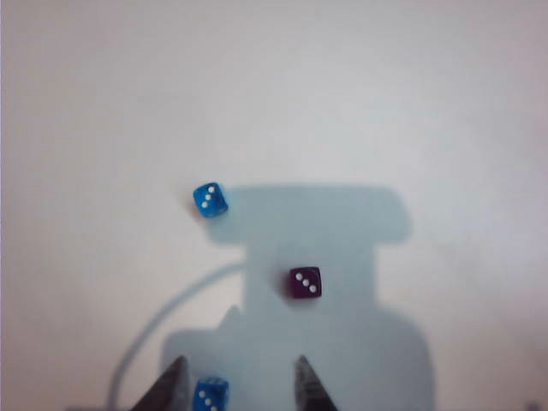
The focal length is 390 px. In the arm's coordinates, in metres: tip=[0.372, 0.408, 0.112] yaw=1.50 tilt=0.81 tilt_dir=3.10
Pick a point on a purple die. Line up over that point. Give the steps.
Purple die: pixel (306, 283)
Going straight down, the gripper lands at: (263, 337)
Offset right in the image ≈ 0.017 m
Offset up in the image ≈ 0.021 m
Image right, in the arm's axes = (cos(yaw), sin(yaw)) = (cos(1.50), sin(1.50)) = (0.071, 0.997)
Image up, in the arm's axes = (-sin(yaw), cos(yaw)) = (-0.997, 0.071)
Move = offset right × image right + offset up × image up = 0.017 × (0.071, 0.997) + 0.021 × (-0.997, 0.071) = (-0.020, 0.018) m
Goal = tip + move = (0.372, 0.408) + (-0.020, 0.018) = (0.352, 0.426) m
Length of the move = √((-0.020)² + 0.018²) = 0.027 m
Lined up already (within 0.02 m)? 0.027 ≥ 0.02, so no
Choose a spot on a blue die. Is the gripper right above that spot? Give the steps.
Blue die: pixel (210, 395)
Going straight down, the gripper lands at: (263, 337)
Offset right in the image ≈ -0.019 m
Offset up in the image ≈ -0.019 m
Image right, in the arm's axes = (cos(yaw), sin(yaw)) = (cos(1.50), sin(1.50)) = (0.071, 0.997)
Image up, in the arm's axes = (-sin(yaw), cos(yaw)) = (-0.997, 0.071)
Move = offset right × image right + offset up × image up = -0.019 × (0.071, 0.997) + (-0.019) × (-0.997, 0.071) = (0.018, -0.020) m
Goal = tip + move = (0.372, 0.408) + (0.018, -0.020) = (0.390, 0.388) m
Length of the move = √(0.018² + (-0.020)²) = 0.027 m
Lined up (within 0.02 m)? 0.027 ≥ 0.02, so no
